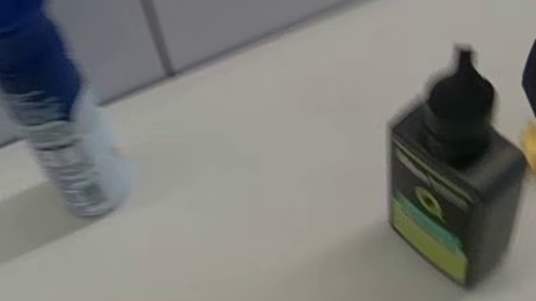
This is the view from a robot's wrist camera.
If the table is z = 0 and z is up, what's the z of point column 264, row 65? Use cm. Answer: 0.0
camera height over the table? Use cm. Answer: 41.6
